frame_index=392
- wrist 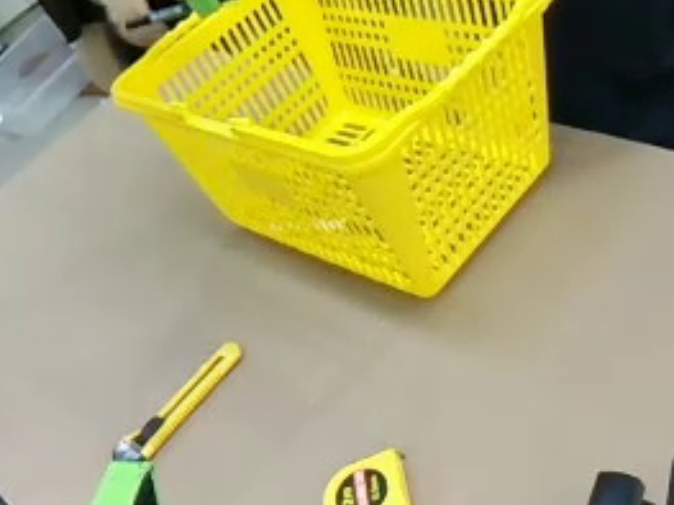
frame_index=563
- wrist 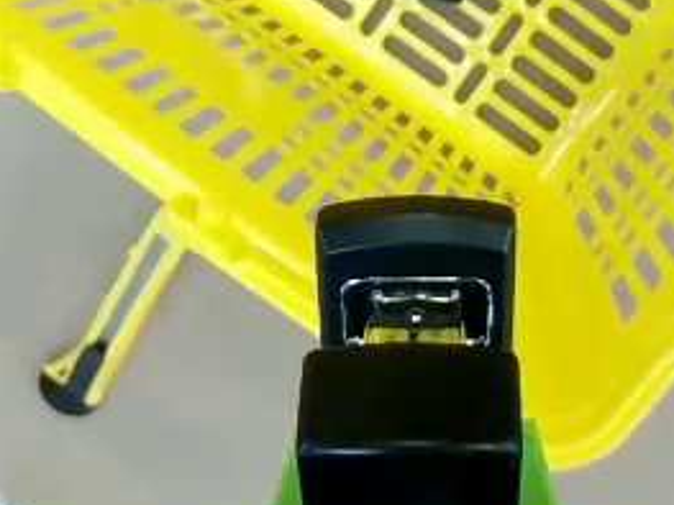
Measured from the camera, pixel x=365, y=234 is 13.2 centimeters away.
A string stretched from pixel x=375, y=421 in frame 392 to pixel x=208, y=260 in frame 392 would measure 29.7 centimeters.
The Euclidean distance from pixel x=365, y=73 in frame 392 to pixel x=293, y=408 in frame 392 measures 38.0 centimeters.
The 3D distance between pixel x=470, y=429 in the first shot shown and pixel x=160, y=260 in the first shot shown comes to 41.6 centimeters.
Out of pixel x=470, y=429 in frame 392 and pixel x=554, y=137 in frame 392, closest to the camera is pixel x=470, y=429 in frame 392.
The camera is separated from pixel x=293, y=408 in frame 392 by 73.6 centimeters.
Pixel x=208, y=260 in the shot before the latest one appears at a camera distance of 91.9 centimeters.
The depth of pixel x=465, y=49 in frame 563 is 41.1 centimeters.
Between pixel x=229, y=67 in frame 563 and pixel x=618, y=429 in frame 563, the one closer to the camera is pixel x=618, y=429 in frame 563.
